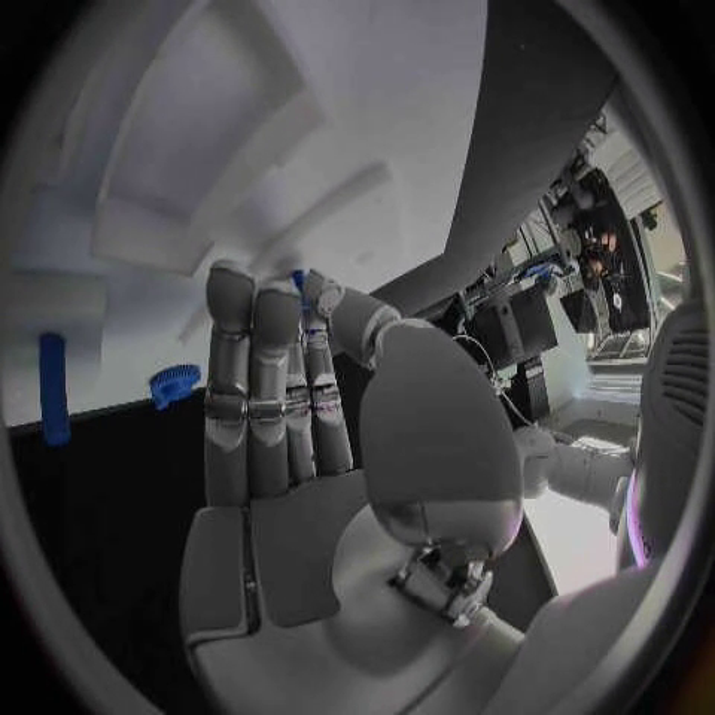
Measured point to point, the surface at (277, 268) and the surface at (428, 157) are 99 mm apart.
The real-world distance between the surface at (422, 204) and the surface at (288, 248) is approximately 90 mm.
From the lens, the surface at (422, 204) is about 116 mm away.
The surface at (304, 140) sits 55 mm from the camera.
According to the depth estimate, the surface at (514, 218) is 182 mm from the camera.
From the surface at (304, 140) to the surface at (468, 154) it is 96 mm.
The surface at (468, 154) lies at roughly 83 mm from the camera.
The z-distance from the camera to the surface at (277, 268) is 113 mm.
